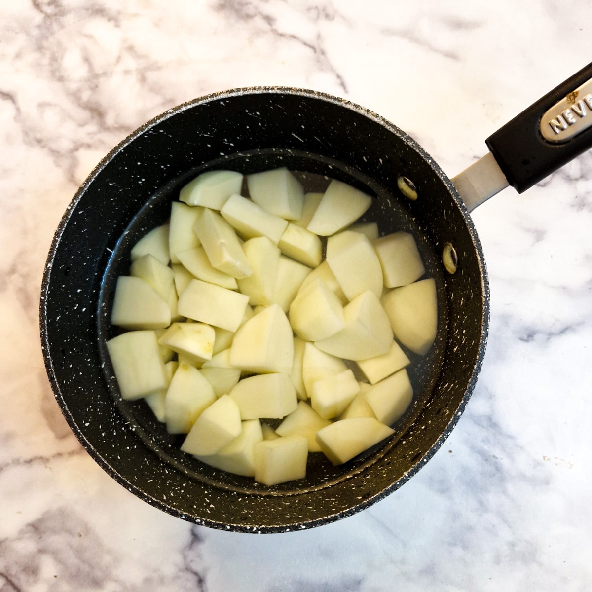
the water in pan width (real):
17.2 cm
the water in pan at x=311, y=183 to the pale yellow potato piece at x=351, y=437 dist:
12.9 cm
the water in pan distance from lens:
42.4 cm
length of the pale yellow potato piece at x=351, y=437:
3.4 cm
